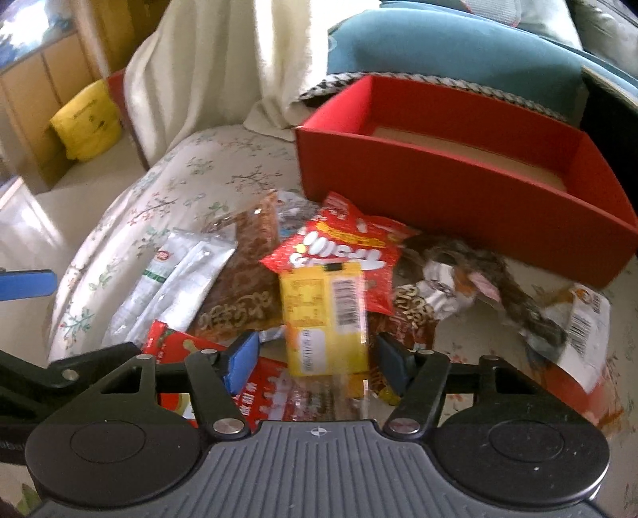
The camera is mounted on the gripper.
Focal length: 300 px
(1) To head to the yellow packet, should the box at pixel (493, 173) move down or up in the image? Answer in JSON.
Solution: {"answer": "down"}
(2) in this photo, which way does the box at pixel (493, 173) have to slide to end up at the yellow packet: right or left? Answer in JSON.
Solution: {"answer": "left"}
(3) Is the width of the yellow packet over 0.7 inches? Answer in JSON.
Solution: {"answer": true}
